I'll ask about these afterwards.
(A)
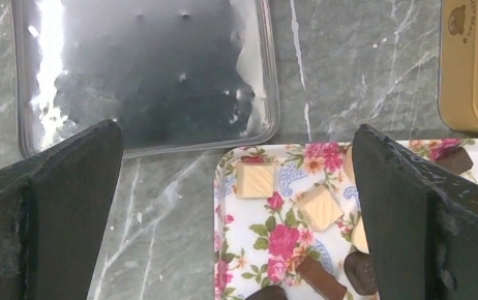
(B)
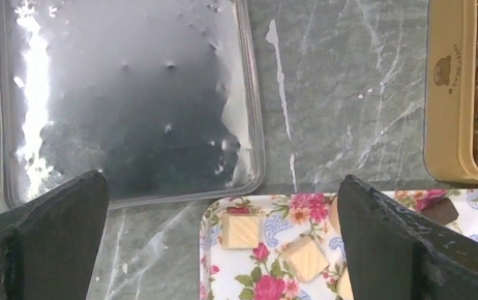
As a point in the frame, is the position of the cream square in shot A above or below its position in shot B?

above

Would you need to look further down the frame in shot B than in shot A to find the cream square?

yes

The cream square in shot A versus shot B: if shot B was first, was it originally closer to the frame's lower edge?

yes

